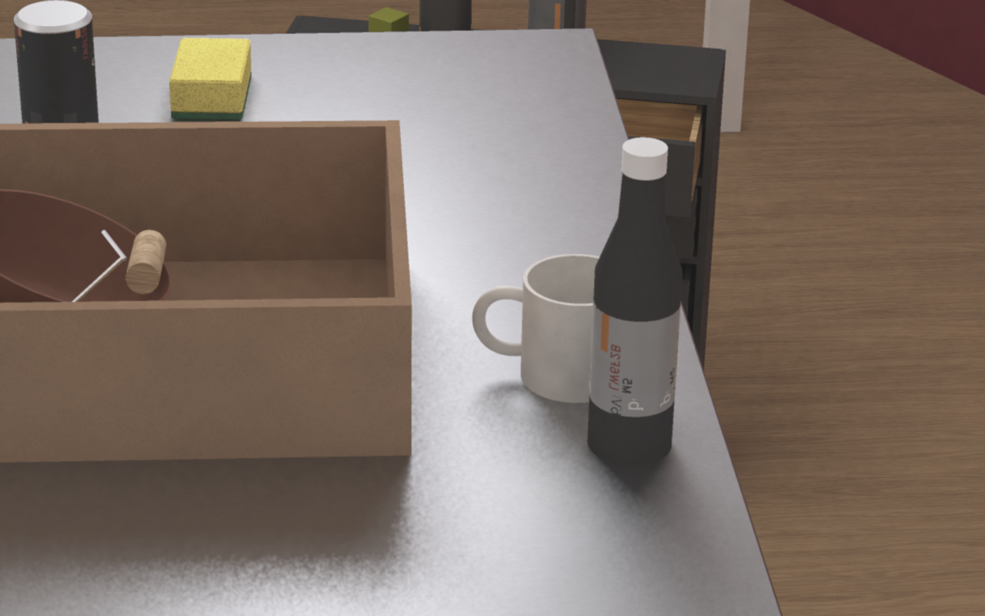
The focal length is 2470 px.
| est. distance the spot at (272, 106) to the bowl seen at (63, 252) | 43 cm |
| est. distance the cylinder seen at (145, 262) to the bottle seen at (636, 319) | 36 cm |
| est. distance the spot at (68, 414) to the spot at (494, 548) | 31 cm |
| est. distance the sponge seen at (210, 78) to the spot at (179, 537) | 67 cm |
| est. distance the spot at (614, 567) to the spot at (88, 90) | 75 cm |
